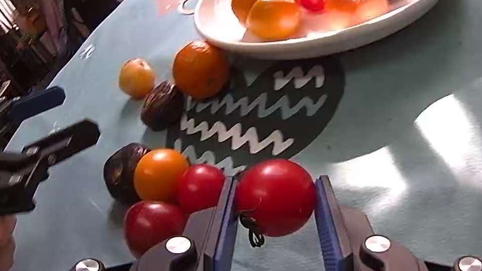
If the arm carries something sideways from the dark brown wrinkled fruit near (118, 170) to the red cherry tomato near (276, 193), which direction does it move across the picture, left or right?
=> right
Tap the dark brown wrinkled fruit near (118, 170) on its side nearest the red cherry tomato near (276, 193). Does it scoot right or left as the camera sees it?
=> left
After turning the picture upside down, would the round orange near (200, 65) end up nearer the bottom edge than the dark brown wrinkled fruit near (118, 170)?
=> yes
If this photo were rotated 180 degrees, which would then sit nearer the top edge, the dark brown wrinkled fruit near (118, 170) or the round orange near (200, 65)?
=> the dark brown wrinkled fruit
